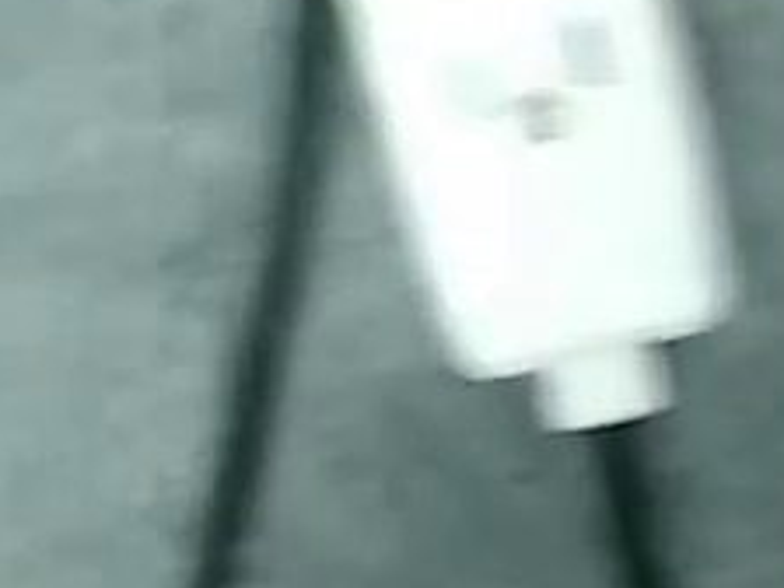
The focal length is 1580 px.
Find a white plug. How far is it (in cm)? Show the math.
Position in the image: (523, 47)
Edges: (397, 191), (702, 110)
Span in pixels = sqrt((702 - 397)^2 + (191 - 110)^2) = 316 px
Actual span ≈ 3.1 cm
Depth = focal length * actual span / span in pixels = 1580 * 3.1 / 316 = 15.5 cm
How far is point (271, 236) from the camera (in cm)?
18.1
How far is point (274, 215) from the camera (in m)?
0.181
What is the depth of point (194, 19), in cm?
18.5
